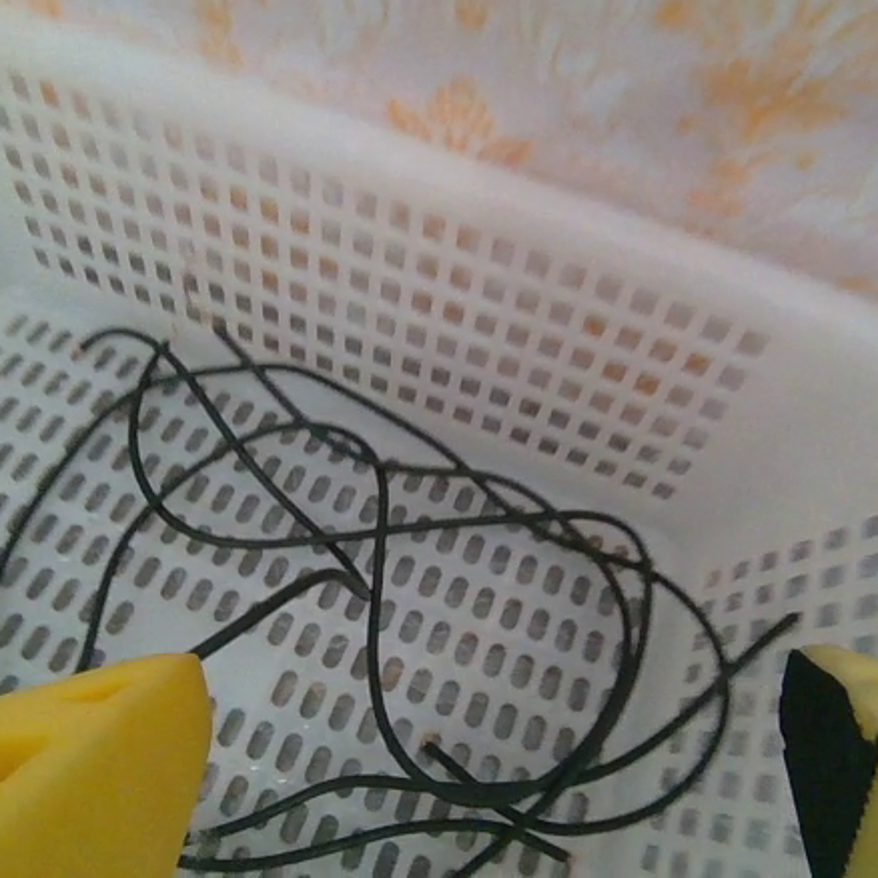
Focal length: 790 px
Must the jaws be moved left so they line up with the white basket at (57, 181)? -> Yes
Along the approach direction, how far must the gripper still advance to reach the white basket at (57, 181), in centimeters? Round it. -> Looks like 20cm.
